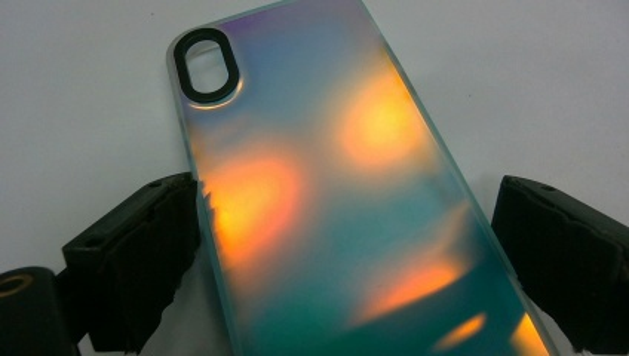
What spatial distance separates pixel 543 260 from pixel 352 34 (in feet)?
0.309

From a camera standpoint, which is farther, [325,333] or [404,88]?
[404,88]

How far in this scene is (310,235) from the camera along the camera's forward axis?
8.6 cm

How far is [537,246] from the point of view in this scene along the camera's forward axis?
2.88 inches

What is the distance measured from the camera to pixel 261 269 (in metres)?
0.083

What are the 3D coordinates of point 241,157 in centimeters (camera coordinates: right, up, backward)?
(-2.3, 0.7, -10.3)

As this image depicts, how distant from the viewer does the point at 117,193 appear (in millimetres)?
102

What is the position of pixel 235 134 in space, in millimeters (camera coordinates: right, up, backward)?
(-26, 15, -105)

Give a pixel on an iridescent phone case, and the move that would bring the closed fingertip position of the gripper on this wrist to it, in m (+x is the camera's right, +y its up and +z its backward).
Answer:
[334,200], offset (-0.004, 0.001, 0.024)

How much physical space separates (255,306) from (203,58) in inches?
3.63

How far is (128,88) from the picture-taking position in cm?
11.7

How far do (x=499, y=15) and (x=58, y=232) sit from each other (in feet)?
0.587

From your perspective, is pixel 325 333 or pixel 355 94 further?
pixel 355 94

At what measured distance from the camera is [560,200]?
0.070 m

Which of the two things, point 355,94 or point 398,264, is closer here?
point 398,264

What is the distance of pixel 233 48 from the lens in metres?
0.115

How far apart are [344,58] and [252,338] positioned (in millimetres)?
94

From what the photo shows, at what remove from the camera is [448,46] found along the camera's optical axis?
0.412 ft
